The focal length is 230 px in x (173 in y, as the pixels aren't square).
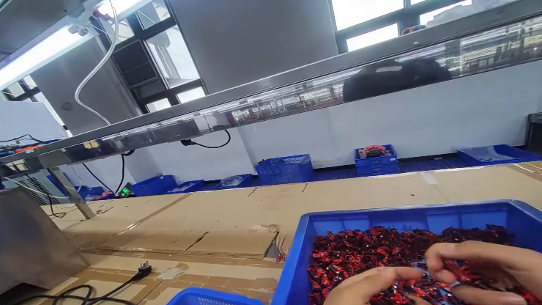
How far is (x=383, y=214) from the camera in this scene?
506mm

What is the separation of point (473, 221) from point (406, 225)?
12.2 cm

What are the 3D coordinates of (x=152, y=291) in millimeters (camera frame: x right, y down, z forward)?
(-309, 473, 515)

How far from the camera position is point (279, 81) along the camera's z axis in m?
0.269

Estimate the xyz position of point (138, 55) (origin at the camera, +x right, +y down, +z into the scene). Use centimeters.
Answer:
(-166.1, -156.4, 307.7)

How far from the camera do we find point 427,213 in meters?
0.479

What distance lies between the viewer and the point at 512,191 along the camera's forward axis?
69.5cm

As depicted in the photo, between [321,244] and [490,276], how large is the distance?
0.339 meters

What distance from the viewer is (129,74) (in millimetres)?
3442

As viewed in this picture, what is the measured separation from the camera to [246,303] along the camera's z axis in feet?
1.123

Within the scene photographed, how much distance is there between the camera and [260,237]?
0.680 m

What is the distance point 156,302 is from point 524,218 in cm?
80.2

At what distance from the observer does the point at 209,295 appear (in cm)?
38.2

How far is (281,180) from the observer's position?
9.225 ft

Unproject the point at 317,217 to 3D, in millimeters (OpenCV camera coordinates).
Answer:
(117, 220, 553)

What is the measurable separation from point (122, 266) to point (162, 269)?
7.22 inches

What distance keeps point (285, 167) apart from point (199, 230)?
2072 mm

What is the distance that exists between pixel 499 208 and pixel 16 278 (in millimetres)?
1332
